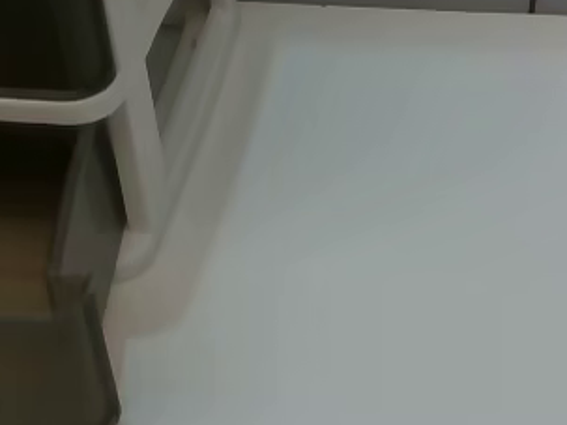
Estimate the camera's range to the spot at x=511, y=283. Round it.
20 inches

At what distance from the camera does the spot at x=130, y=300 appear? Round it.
20 inches

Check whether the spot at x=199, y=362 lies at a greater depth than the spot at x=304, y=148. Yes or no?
no

